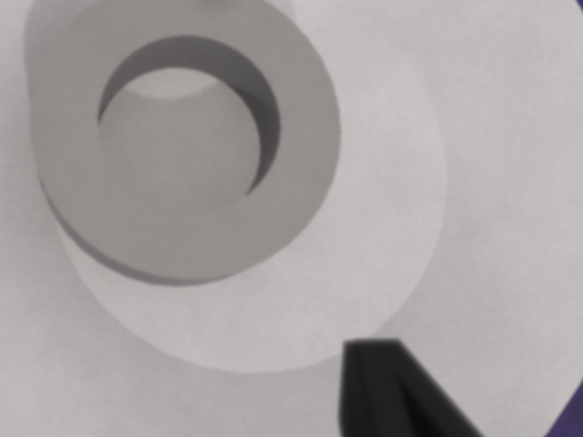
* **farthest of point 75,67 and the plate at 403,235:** plate at 403,235
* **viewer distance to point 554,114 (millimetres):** 180
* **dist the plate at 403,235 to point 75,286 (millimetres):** 66
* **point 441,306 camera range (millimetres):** 177
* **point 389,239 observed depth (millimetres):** 180
